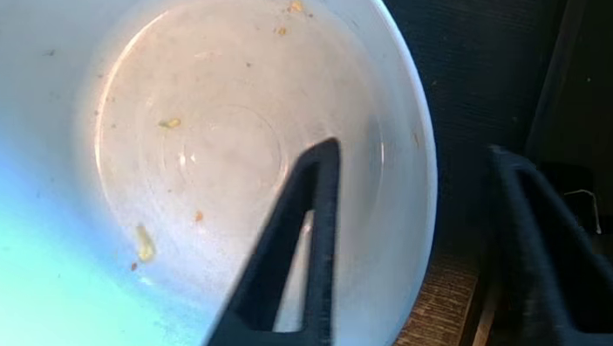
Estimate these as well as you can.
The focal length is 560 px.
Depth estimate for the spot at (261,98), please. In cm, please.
16.6
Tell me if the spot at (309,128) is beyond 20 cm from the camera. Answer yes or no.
No
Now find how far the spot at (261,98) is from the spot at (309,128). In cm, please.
1.7
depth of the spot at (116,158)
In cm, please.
17.8
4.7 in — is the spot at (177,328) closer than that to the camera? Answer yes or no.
No
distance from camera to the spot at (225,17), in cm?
16.1
